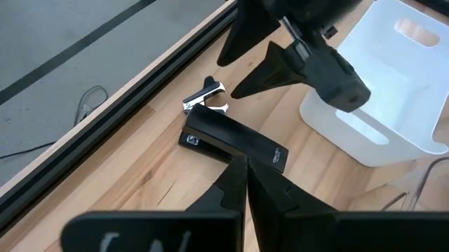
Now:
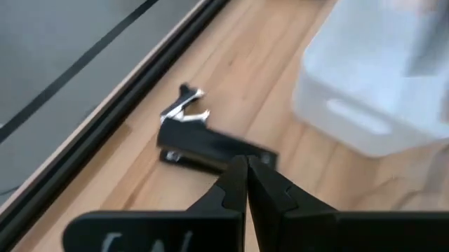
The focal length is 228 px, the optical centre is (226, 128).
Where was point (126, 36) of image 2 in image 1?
[136, 20]
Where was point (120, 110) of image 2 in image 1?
[146, 93]
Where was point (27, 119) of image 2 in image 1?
[26, 90]
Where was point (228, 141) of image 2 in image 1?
[246, 133]
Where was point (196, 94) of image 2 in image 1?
[218, 88]
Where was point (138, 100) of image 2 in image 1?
[162, 86]
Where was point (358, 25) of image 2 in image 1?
[370, 45]
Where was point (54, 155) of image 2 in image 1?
[82, 127]
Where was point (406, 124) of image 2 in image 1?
[403, 138]
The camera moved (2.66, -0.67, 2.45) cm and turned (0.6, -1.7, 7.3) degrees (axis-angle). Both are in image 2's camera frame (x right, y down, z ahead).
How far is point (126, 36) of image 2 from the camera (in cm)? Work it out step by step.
Same point in image 1: (136, 20)
Lens distortion: small
Without the rotation = (136, 20) rotated by (-0.6, 1.7, -7.3) degrees = (132, 36)
Shift in x = 132 - 126 = 6 px, too small to triangulate
Depth ~ 155.5 cm
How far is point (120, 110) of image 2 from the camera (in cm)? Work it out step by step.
Same point in image 1: (146, 93)
Lens distortion: small
Without the rotation = (146, 93) rotated by (-0.6, 1.7, -7.3) degrees = (150, 106)
Shift in x = 150 - 120 = 30 px
Pixels from centre = 150 - 226 = -76 px
Depth = (focal length * move right - pixels from centre * move ahead) / shift = (228 * 2.66 - (-76) * 2.45) / 30 = (606.48 - (-186.2)) / 30 = 792.68 / 30 = 26.4 cm
